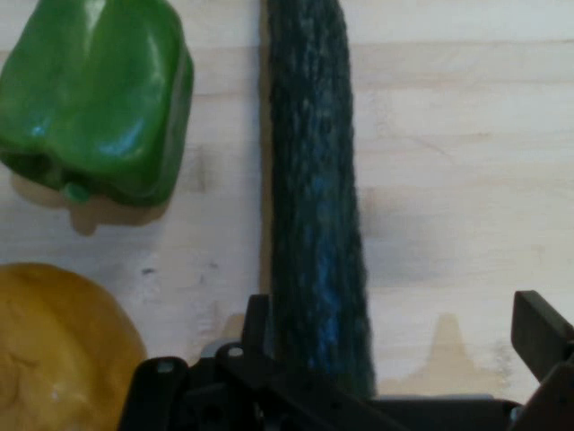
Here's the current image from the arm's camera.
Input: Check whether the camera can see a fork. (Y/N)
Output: N
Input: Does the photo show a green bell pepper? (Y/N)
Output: Y
